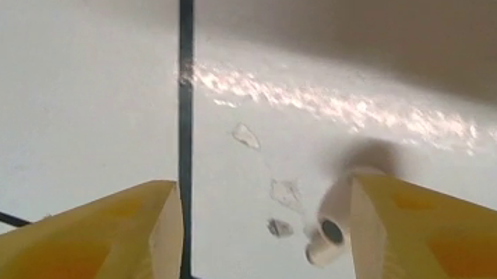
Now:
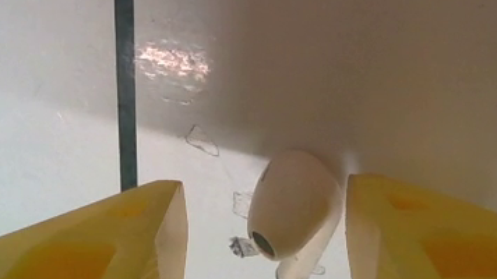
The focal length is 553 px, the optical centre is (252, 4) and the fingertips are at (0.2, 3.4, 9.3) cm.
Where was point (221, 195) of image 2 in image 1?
[261, 183]
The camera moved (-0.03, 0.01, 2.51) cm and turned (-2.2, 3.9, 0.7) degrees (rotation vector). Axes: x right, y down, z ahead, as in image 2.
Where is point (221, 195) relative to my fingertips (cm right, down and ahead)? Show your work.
Match in image 1: (261, 183)
Lens distortion: small
Without the rotation = (261, 183) rotated by (2.2, -3.9, -0.7) degrees = (225, 160)
Parallax in y = 160 - 195 = -35 px
Pixels from centre = 160 - 4 = 156 px
Depth = (focal length * move down - pixels from centre * move ahead) / parallax = (553 * 0.01 - 156 * 2.51) / (-35) = (5.53 - 391.56) / (-35) = -386.03 / (-35) = 11.0 cm
Right of the camera = (x - centre x) * depth / focal length = (221 - 252) * 11.0 / 553 = -0.6 cm
Down from the camera = (y - centre y) * depth / focal length = (195 - 4) * 11.0 / 553 = 3.8 cm
From the fingertips = (right, down, depth) - fingertips = (-0.6, 3.8, 11.0) - (0.2, 3.4, 9.3) = (-0.8, 0.4, 1.7) cm
Is that point where the fingertips would close? maybe
